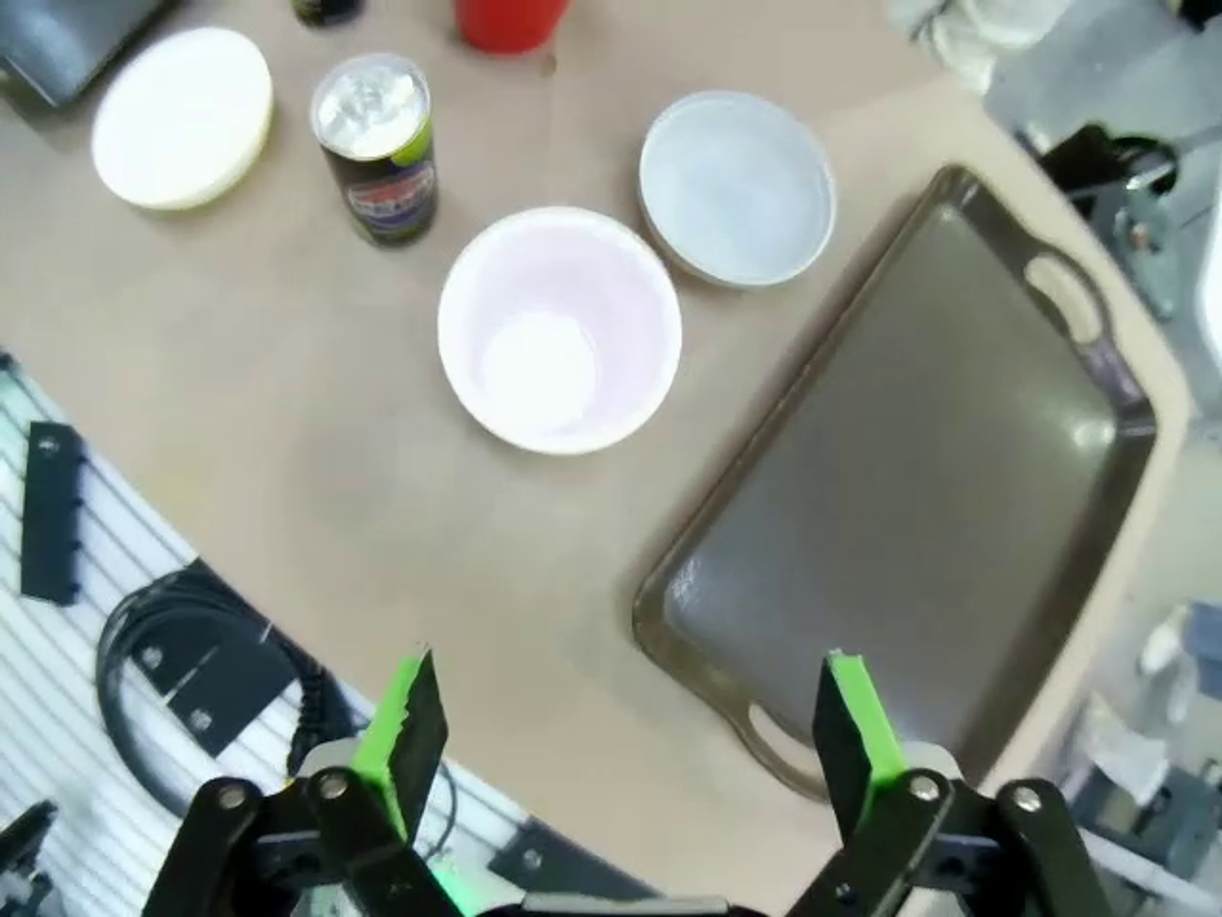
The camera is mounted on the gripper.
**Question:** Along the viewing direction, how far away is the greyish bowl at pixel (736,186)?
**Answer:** 39.8 centimetres, roughly.

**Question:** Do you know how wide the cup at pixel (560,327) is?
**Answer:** About 12.4 centimetres.

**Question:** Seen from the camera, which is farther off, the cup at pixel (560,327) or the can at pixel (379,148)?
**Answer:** The cup is further.

